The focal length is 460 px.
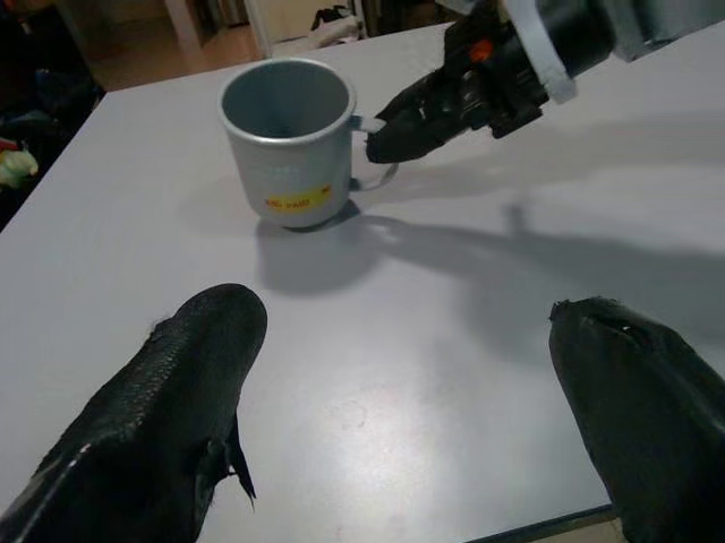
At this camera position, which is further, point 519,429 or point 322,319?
point 322,319

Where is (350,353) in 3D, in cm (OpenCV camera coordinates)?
(-1.0, 4.6, 26.0)

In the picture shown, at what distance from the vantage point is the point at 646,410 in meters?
0.069

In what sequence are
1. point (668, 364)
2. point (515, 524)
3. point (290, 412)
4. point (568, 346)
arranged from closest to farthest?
point (668, 364), point (568, 346), point (515, 524), point (290, 412)

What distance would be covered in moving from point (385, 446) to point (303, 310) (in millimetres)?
100

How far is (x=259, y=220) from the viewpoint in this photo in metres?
0.351

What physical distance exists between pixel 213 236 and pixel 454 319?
7.49 inches

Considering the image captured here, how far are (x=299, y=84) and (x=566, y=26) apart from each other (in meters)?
0.177

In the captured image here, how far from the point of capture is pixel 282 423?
0.235 metres

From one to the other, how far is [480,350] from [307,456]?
0.344 feet

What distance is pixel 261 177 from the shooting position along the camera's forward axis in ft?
0.954

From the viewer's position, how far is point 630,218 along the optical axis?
0.992 ft

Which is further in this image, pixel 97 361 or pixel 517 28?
pixel 97 361

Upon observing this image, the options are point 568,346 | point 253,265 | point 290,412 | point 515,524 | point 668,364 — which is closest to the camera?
point 668,364

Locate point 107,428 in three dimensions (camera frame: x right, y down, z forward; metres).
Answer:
(-0.033, 0.020, 0.057)

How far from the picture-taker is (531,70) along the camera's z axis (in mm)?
212

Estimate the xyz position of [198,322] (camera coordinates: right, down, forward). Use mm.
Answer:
(-29, 9, 78)

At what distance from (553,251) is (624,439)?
0.232 metres

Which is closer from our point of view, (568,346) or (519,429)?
(568,346)

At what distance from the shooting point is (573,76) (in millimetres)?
219

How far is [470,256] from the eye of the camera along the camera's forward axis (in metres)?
0.298

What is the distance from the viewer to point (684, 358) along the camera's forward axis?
0.223ft

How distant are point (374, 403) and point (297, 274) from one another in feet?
0.354
